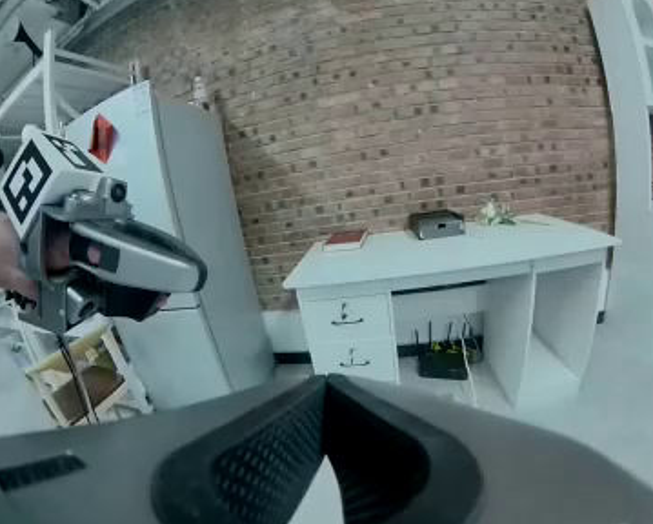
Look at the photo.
what is distance of the point at (288, 361) to the camera
Use centimetres. 168.1 cm
what is distance of the point at (241, 22) to the camera
Use centimetres. 115.5 cm
what is distance of the point at (519, 193) to the camera
Use centimetres. 121.4 cm
